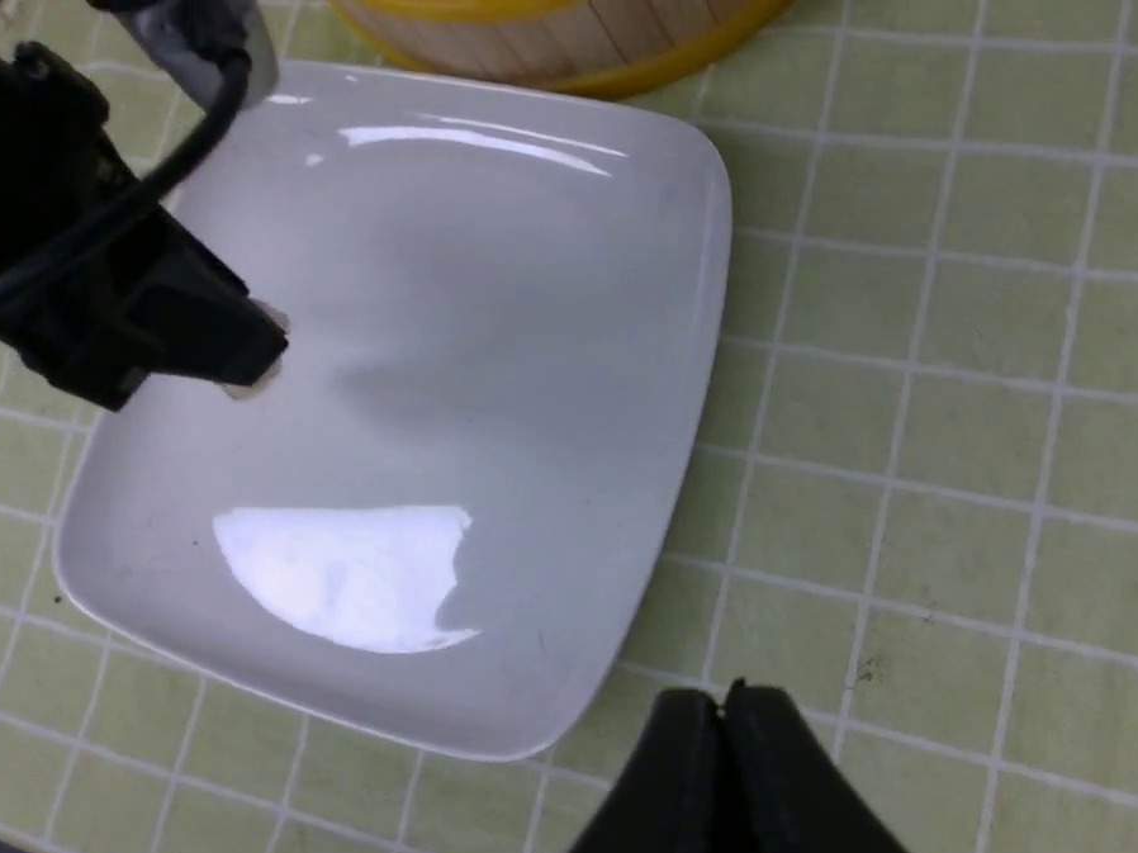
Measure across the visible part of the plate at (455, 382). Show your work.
Actual size ≈ 23.8 cm
Edges: (299, 708), (514, 90)
Apparent size = sqrt((514 - 299)^2 + (708 - 90)^2) = 654 px
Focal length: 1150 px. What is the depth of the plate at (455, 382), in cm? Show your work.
Depth = focal length * actual size / apparent size = 1150 * 23.8 / 654 = 41.9 cm
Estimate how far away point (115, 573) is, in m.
0.442
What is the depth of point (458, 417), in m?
0.421
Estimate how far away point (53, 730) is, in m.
0.447
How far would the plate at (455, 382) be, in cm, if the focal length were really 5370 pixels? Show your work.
Depth = focal length * actual size / apparent size = 5370 * 23.8 / 654 = 195.4 cm
